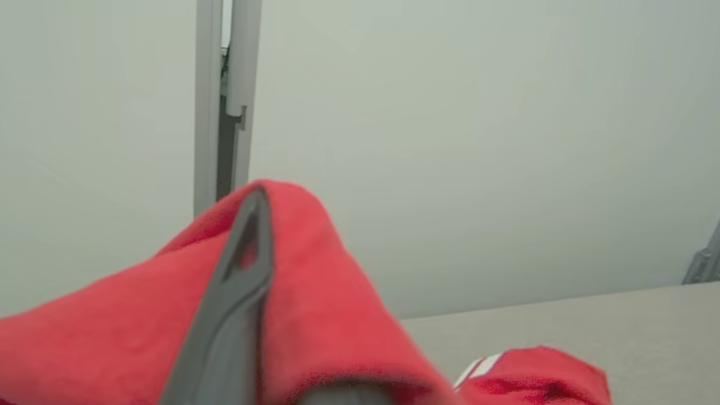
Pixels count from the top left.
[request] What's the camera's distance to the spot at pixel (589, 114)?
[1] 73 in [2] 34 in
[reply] [2]
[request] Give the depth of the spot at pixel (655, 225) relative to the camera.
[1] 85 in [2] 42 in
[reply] [2]
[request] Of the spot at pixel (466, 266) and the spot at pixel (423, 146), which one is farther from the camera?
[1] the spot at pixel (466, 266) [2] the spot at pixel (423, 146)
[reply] [1]
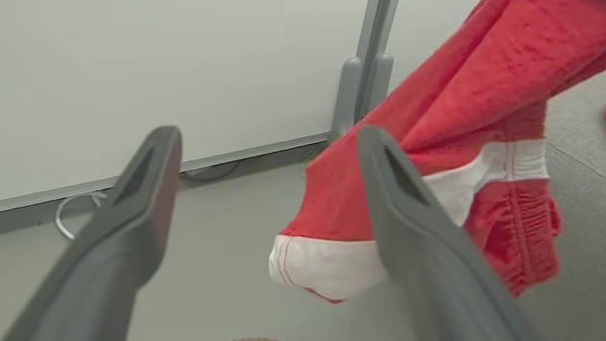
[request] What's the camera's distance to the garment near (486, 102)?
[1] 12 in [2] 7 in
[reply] [2]
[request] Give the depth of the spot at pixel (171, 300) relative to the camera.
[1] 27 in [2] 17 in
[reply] [1]
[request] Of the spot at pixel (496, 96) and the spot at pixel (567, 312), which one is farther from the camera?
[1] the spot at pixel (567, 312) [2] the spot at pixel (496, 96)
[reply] [1]
